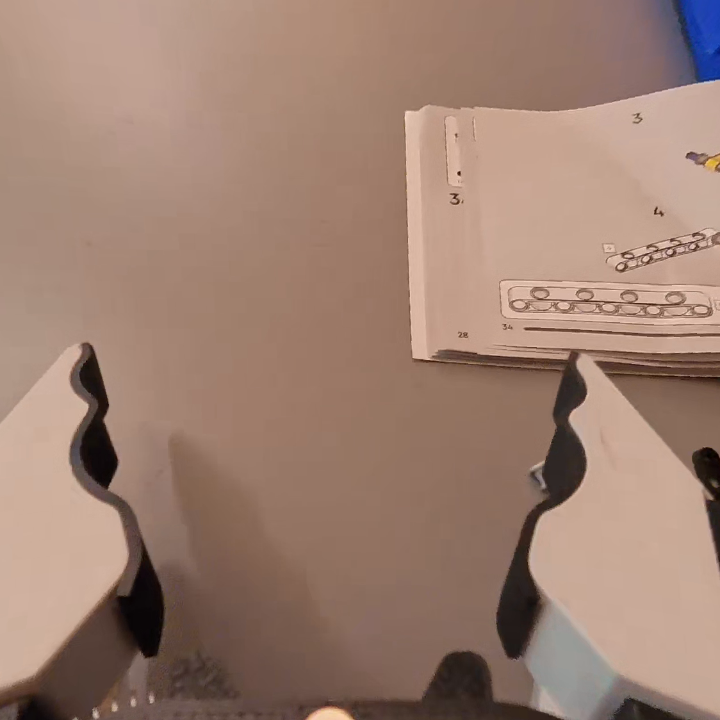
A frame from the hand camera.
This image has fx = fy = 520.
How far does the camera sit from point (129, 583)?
6.6 centimetres

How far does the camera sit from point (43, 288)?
18.3 centimetres

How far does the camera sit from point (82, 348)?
12.5 centimetres

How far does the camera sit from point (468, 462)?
17.4 centimetres

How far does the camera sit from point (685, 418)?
19.1 centimetres

